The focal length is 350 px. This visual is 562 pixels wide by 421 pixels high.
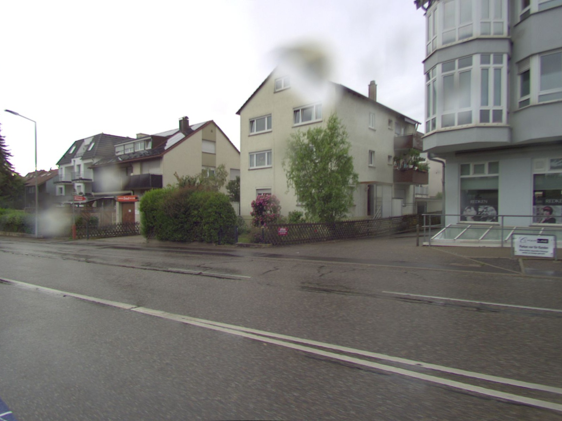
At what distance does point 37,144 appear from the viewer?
79.4 feet

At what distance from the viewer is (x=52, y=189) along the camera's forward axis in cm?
5635

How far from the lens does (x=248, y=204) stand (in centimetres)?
2825

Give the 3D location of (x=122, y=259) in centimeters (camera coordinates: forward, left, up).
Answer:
(1219, 570, -172)

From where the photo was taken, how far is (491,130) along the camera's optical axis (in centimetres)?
1284

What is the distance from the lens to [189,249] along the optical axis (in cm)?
1654

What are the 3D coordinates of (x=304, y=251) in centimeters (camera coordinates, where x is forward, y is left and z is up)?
(1306, -84, -145)

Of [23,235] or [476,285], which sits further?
[23,235]

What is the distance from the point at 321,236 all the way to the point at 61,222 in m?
20.3

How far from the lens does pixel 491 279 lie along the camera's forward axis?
14.3 meters

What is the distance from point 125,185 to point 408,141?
2570cm

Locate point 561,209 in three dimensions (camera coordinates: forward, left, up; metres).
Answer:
(13.08, -9.76, 0.02)

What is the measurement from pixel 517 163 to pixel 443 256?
582cm

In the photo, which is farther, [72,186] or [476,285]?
[72,186]

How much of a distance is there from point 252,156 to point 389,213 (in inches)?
446

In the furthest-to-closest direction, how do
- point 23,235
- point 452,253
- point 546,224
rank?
1. point 23,235
2. point 546,224
3. point 452,253

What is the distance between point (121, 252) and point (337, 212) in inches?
424

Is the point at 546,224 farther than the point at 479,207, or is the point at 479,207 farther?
the point at 479,207

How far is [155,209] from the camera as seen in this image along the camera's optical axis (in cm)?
1758

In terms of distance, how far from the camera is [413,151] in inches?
1132

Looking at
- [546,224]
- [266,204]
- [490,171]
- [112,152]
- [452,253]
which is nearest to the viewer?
[452,253]

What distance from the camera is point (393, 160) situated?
29799 millimetres

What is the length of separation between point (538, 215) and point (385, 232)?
940cm
